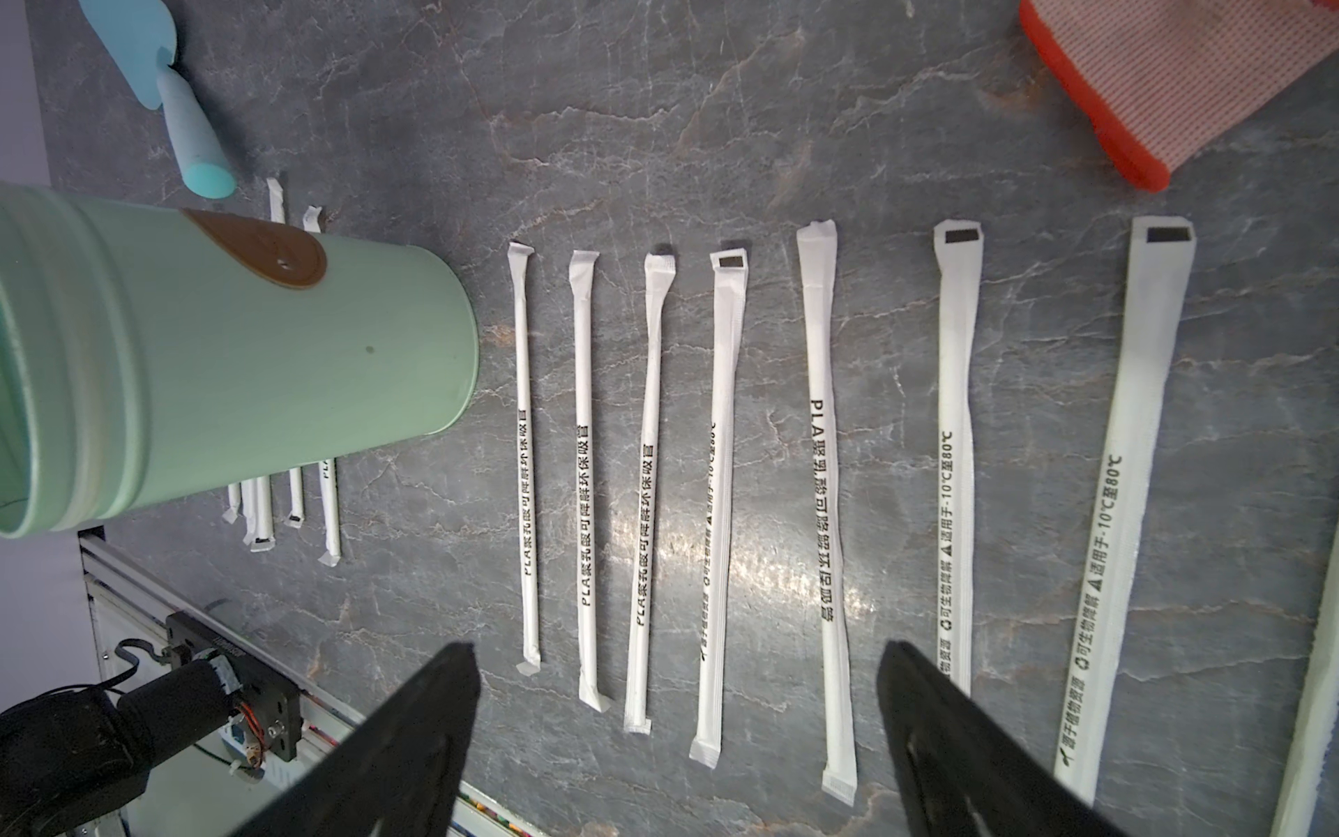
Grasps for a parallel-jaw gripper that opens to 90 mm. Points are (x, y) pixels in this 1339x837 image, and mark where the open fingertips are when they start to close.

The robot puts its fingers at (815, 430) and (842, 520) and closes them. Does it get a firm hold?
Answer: No

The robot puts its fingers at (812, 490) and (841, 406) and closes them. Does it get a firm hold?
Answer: No

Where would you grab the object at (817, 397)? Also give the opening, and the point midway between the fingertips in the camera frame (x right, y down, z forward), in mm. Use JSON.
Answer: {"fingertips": [[793, 513], [868, 517]], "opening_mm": 30, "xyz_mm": [66, 43, 198]}

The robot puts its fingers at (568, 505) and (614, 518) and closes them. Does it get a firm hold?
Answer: Yes

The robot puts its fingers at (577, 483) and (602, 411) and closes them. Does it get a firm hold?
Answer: No

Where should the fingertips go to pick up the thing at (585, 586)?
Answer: [[564, 494], [616, 502]]

